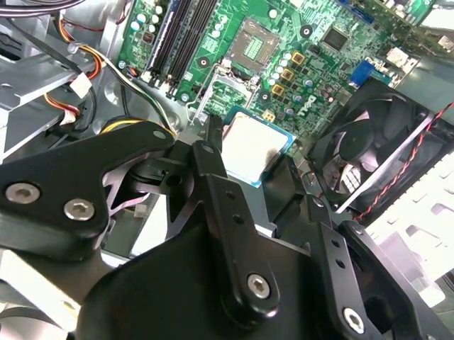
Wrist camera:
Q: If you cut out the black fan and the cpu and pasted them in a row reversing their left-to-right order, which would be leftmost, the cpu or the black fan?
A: the black fan
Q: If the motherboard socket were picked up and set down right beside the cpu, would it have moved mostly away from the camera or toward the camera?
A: toward the camera
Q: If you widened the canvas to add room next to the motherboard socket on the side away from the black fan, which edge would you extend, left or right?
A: left
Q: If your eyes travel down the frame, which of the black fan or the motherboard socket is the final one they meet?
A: the black fan
